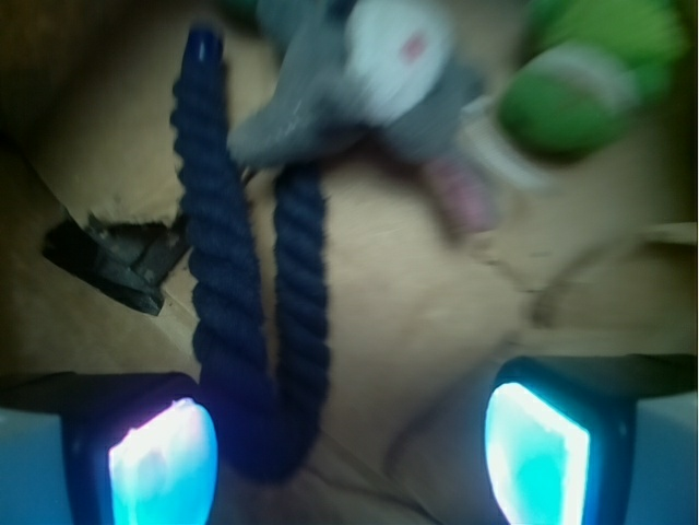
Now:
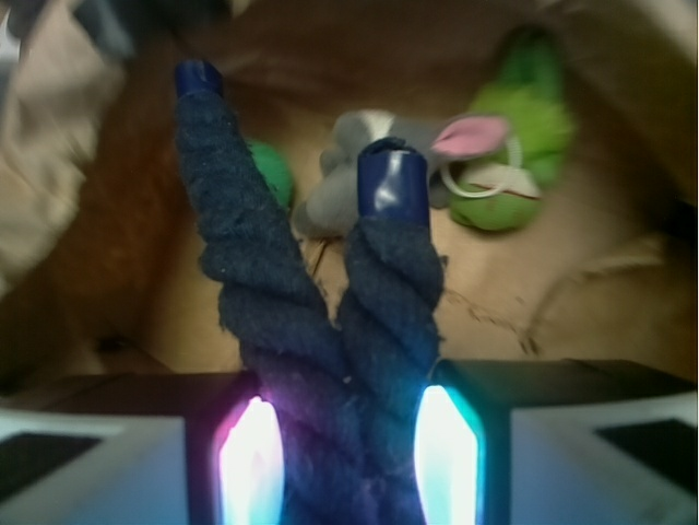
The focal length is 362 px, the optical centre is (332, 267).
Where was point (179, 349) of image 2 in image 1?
[76, 175]
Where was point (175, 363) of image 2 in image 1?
[64, 190]
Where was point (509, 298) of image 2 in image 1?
[533, 248]
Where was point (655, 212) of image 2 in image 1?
out of view
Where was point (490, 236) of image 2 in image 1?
[537, 160]
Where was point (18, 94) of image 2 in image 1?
out of view
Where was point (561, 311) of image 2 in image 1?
[590, 286]
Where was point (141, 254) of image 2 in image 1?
[71, 33]
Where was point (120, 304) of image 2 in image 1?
[21, 92]
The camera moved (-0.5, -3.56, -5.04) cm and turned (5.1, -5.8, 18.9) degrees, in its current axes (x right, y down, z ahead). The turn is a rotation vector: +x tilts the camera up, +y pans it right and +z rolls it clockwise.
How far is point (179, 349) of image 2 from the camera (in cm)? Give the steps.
Match in image 1: (76, 175)
Lens distortion: too large to triangulate
Depth ≈ 19.0 cm
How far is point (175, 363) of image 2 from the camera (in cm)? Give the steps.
Match in image 1: (64, 190)
Lens distortion: too large to triangulate
Depth ≈ 19.0 cm
